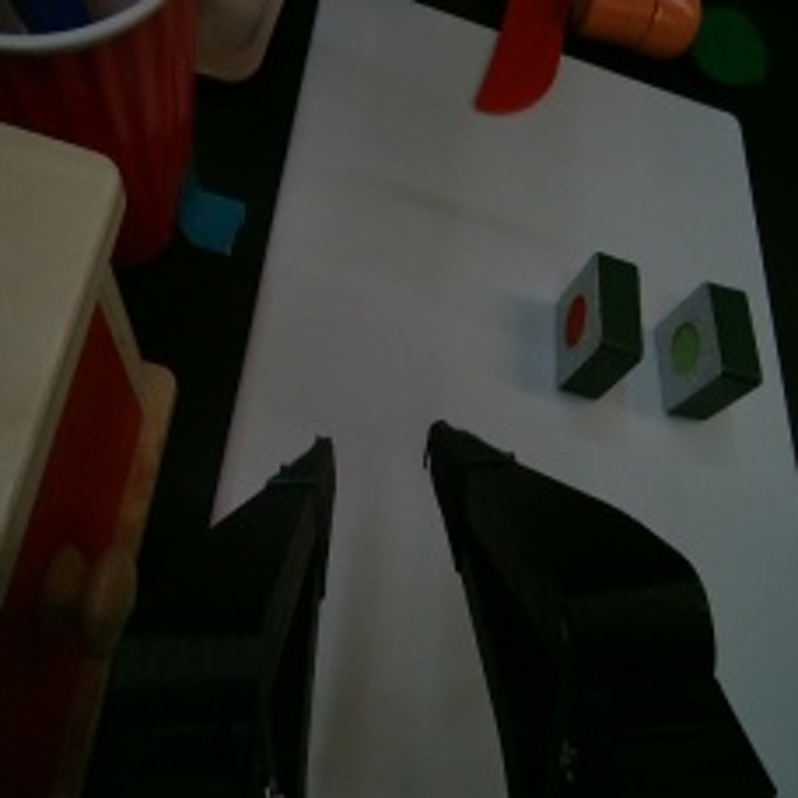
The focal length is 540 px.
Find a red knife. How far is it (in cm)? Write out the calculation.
Location: (526, 22)
Edges: (504, 10), (565, 27)
Apparent size = sqrt((565 - 504)^2 + (27 - 10)^2) = 63 px
Actual size ≈ 3.8 cm
Distance = focal length * actual size / apparent size = 540 * 3.8 / 63 = 32.6 cm
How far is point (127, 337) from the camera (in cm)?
16.9
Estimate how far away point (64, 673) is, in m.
0.16
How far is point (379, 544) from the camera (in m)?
0.21
